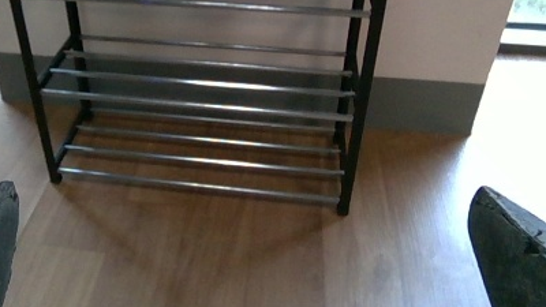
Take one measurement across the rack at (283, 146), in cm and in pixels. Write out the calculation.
Actual size ≈ 54.0 cm
Opposite edges: (10, 6), (386, 4)
Size in pixels = √((386 − 10)² + (6 − 4)²) = 376 px
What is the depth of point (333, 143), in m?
1.031
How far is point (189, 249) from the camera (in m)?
0.869
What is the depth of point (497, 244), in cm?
9.1
